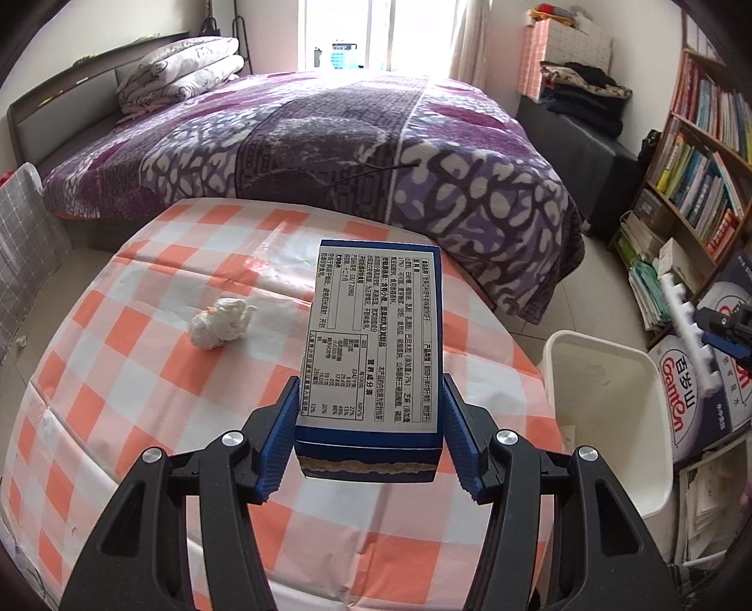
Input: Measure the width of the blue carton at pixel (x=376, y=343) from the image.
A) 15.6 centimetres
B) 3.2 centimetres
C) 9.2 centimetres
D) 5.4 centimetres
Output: D) 5.4 centimetres
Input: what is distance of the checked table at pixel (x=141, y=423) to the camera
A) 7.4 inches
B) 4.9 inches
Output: A) 7.4 inches
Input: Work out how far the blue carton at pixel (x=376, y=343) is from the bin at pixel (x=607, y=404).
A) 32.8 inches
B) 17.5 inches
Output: B) 17.5 inches
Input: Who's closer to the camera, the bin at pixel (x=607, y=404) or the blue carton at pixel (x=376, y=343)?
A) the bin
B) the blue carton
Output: B) the blue carton
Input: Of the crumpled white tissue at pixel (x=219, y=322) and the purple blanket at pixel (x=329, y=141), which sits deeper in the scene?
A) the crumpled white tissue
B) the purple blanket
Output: B) the purple blanket
